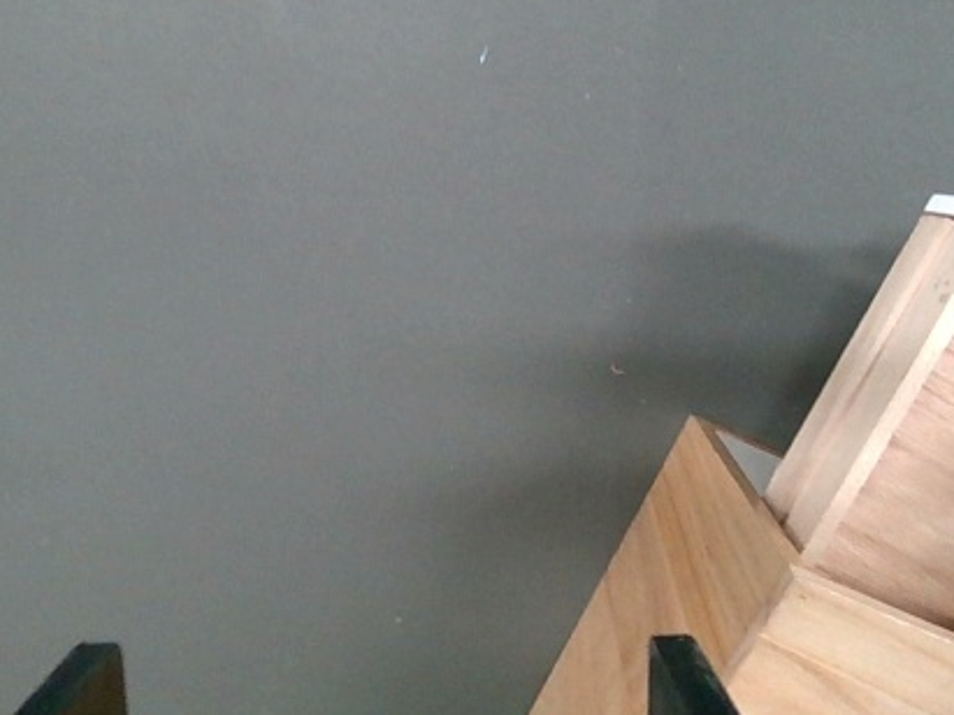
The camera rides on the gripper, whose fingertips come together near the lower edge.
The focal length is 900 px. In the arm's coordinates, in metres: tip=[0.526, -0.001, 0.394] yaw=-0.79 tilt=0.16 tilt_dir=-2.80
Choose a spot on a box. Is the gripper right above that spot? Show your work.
Box: at (620, 685)
Where the gripper would land: (477, 303)
Error right in the image ≈ 0.081 m
Error up in the image ≈ -0.194 m
Image right, in the arm's axes = (cos(yaw), sin(yaw)) = (cos(-0.79), sin(-0.79)) = (0.704, -0.710)
Image up, in the arm's axes = (-sin(yaw), cos(yaw)) = (0.710, 0.704)
Move = error right × image right + error up × image up = 0.081 × (0.704, -0.710) + (-0.194) × (0.710, 0.704) = (-0.081, -0.194) m
Target = tip + move = (0.526, -0.001) + (-0.081, -0.194) = (0.445, -0.195) m
Length of the move = √((-0.081)² + (-0.194)²) = 0.210 m
Lined up (within 0.02 m)? 0.210 ≥ 0.02, so no
